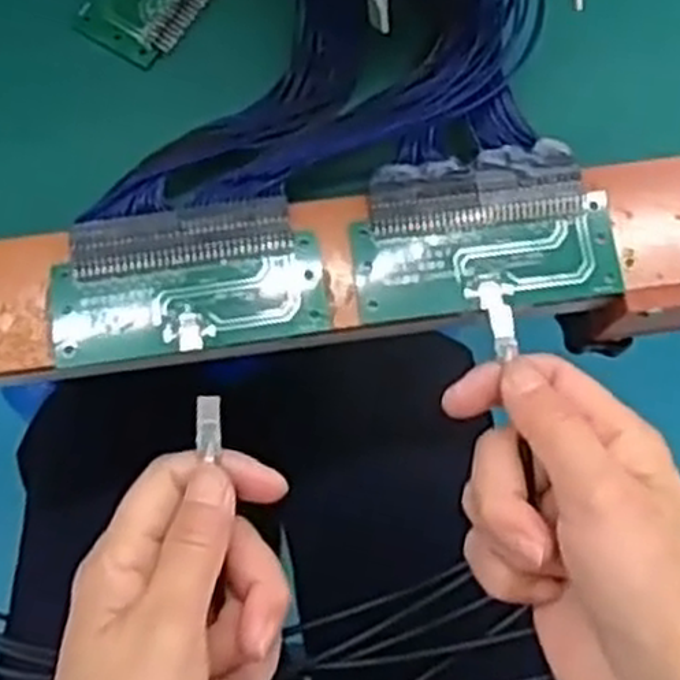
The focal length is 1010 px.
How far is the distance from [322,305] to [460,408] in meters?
0.062

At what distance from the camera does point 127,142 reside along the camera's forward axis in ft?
1.312

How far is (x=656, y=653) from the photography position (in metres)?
0.323

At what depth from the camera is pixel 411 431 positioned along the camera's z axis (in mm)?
522

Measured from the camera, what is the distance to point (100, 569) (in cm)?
34.2

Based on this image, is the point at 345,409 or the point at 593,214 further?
the point at 345,409

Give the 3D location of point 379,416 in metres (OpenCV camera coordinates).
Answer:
(0.020, 0.037, 0.526)

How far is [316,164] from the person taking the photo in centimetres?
37.8

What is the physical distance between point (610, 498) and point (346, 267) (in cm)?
12.2

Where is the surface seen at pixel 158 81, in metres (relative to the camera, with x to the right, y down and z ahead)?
(-0.074, -0.105, 0.399)

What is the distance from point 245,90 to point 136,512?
0.168 metres

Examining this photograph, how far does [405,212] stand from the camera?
0.375 metres

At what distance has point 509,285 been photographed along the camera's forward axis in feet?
1.235

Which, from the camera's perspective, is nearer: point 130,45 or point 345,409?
point 130,45

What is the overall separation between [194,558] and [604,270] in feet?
0.588

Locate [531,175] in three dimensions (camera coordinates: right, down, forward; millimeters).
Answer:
(73, -63, 379)

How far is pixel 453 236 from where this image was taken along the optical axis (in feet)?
1.235

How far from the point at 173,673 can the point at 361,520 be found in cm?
21.3

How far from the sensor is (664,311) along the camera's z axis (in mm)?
383

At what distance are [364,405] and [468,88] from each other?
199 millimetres
